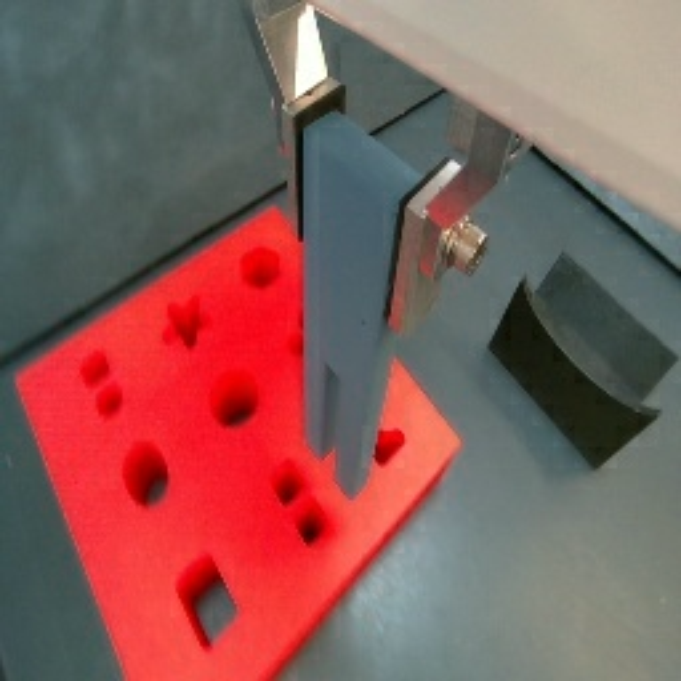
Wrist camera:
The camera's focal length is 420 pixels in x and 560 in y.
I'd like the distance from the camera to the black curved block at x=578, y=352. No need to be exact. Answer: 0.39 m
